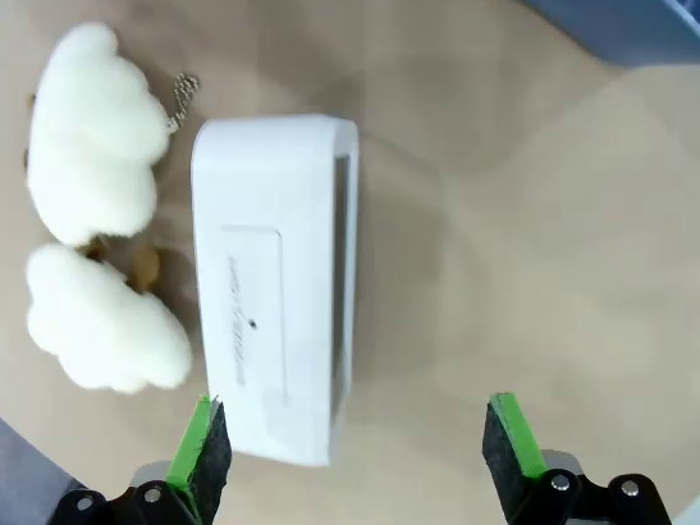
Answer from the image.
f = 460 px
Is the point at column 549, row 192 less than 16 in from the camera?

Yep

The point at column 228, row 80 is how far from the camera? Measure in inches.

8.0 in

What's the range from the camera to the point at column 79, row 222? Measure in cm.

19.2 cm

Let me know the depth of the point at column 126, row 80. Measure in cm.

18.2 cm

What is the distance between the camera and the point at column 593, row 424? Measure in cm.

23.5 cm

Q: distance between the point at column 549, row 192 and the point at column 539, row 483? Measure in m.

0.148 m

